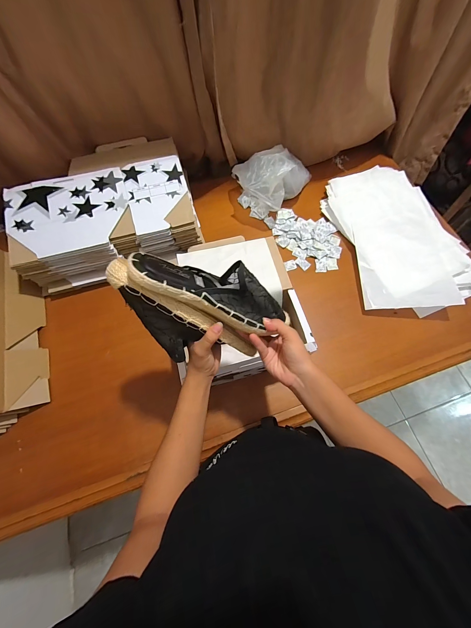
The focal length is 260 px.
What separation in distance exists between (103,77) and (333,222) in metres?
0.66

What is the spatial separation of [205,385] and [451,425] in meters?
1.48

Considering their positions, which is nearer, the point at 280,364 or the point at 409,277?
the point at 280,364

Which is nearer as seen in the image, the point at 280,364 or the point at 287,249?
the point at 280,364

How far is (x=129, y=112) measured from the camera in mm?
651

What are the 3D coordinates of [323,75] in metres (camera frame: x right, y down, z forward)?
(0.206, -0.556, 0.597)

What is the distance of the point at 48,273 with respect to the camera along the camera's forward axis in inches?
24.29

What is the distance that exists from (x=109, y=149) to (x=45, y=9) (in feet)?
0.98

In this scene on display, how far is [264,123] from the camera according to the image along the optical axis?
724 mm

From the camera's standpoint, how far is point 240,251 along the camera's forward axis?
23.58 inches

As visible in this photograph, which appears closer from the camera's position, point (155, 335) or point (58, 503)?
point (155, 335)

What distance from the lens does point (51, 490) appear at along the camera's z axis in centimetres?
53.2

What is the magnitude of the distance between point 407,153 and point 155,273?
3.542ft

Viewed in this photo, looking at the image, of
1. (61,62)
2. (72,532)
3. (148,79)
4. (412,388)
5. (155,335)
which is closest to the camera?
(155,335)

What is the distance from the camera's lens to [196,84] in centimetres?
58.0

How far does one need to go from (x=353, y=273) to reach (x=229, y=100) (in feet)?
1.77

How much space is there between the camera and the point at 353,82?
1.986 ft

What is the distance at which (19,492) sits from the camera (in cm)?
52.4

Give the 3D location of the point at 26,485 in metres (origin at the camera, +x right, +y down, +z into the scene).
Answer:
(-0.434, 0.356, 0.530)

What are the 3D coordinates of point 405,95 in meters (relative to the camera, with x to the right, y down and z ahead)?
(0.487, -0.629, 0.734)

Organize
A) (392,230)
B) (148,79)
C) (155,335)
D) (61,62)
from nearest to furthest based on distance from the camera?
(155,335), (61,62), (148,79), (392,230)

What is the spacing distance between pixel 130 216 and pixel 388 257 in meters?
0.67

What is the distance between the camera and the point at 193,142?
74.8 cm
